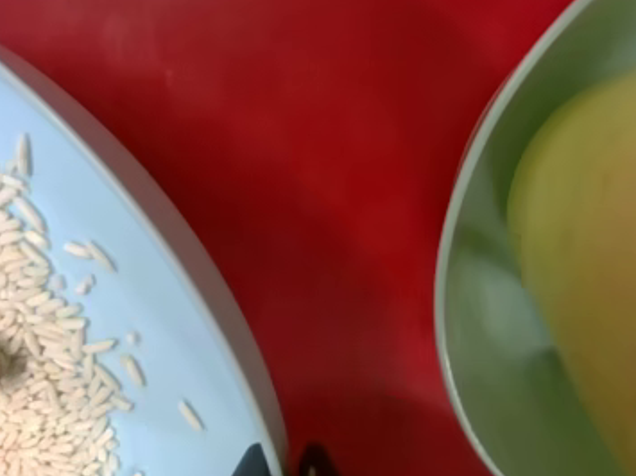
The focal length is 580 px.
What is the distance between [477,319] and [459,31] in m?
0.06

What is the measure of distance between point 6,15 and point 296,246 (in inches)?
3.29

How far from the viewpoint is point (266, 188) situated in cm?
13.8

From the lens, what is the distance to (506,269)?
0.445 feet

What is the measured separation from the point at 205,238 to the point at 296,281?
0.082ft

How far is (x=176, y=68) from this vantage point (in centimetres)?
13.1

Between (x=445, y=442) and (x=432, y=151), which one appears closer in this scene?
(x=432, y=151)

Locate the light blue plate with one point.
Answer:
(140, 294)

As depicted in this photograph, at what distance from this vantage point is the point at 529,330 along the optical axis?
0.14 metres

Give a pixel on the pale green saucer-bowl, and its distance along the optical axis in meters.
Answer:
[489,331], 0.135 meters

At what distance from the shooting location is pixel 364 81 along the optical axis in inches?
5.18

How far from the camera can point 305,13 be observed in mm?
128

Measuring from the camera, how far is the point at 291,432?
15.6 cm

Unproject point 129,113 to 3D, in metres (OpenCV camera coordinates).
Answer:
(-0.044, -0.029, 0.134)

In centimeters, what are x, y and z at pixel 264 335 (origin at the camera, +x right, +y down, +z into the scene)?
(-1.4, 2.5, 14.9)

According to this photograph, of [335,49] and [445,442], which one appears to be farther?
[445,442]

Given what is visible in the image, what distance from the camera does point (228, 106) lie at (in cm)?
13.3

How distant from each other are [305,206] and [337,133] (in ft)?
0.06
